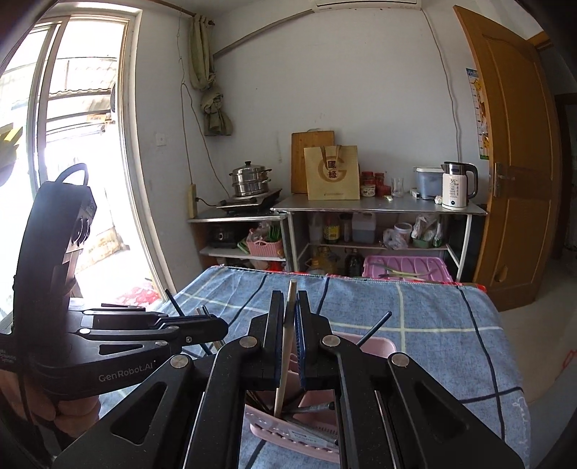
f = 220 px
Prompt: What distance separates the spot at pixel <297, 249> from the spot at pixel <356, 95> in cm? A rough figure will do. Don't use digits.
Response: One hundred twelve centimetres.

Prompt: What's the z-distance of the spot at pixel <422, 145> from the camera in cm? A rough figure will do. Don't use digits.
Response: One hundred seventeen centimetres.

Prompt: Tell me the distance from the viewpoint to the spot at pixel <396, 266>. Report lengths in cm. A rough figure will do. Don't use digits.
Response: One hundred twenty-three centimetres.

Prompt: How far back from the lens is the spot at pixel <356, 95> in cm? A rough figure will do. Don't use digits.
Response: One hundred twenty centimetres.

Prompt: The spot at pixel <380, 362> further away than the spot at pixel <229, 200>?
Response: No.

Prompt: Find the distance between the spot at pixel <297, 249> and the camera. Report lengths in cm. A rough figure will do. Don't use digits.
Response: One hundred thirty-six centimetres.

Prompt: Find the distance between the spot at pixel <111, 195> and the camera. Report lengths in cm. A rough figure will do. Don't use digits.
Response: Two hundred eighty centimetres.

